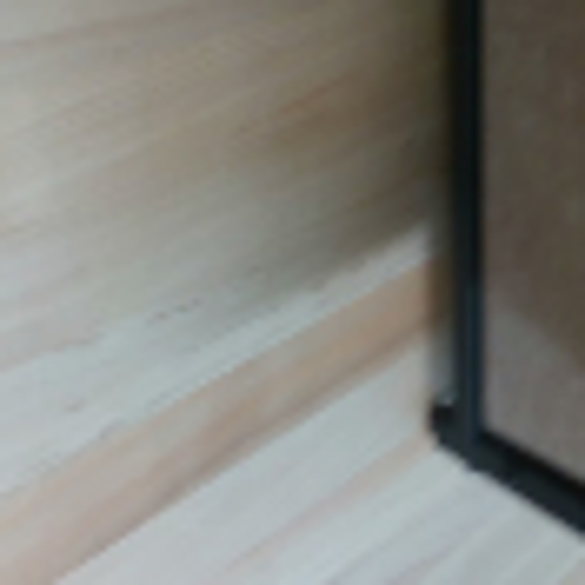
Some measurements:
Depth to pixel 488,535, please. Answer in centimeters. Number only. 52.9
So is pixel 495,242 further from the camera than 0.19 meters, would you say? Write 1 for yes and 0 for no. 1
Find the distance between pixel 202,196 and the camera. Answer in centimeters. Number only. 35.3
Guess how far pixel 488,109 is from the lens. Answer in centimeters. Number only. 41.6
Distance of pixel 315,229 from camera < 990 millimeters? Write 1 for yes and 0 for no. 1
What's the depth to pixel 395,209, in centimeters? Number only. 43.1
